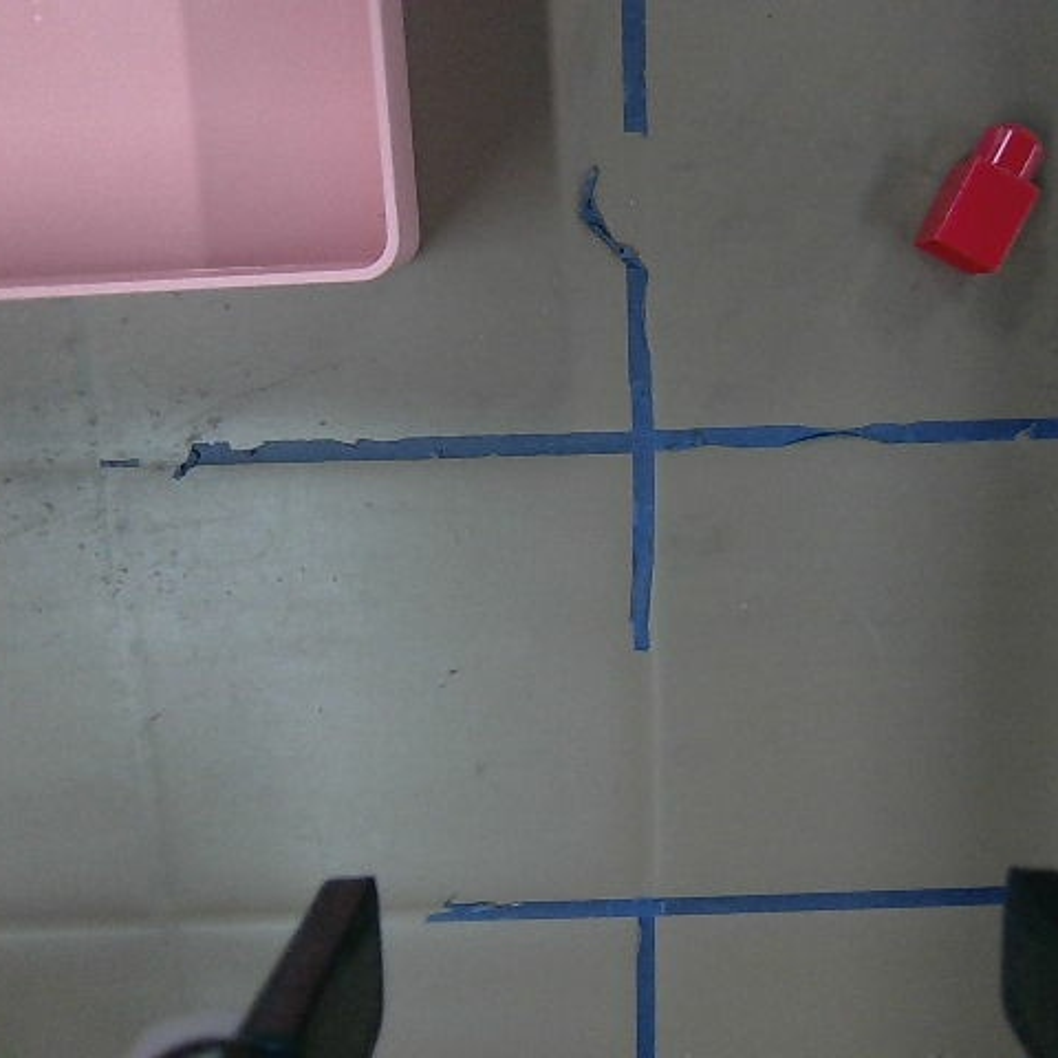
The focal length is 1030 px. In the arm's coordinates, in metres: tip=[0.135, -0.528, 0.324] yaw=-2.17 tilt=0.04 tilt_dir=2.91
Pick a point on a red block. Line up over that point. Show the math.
Red block: at (986, 199)
Going straight down, the gripper lands at: (628, 550)
Error right in the picture ≈ 0.150 m
Error up in the picture ≈ 0.152 m
Picture right, in the arm's axes = (cos(yaw), sin(yaw)) = (cos(-2.17), sin(-2.17)) = (-0.564, -0.826)
Picture up, in the arm's axes = (-sin(yaw), cos(yaw)) = (0.826, -0.564)
Move = error right × picture right + error up × picture up = 0.150 × (-0.564, -0.826) + 0.152 × (0.826, -0.564) = (0.041, -0.210) m
New position = tip + move = (0.135, -0.528) + (0.041, -0.210) = (0.176, -0.738) m
Length of the move = √(0.041² + (-0.210)²) = 0.214 m
Lined up already (within 0.02 m)? 0.214 ≥ 0.02, so no
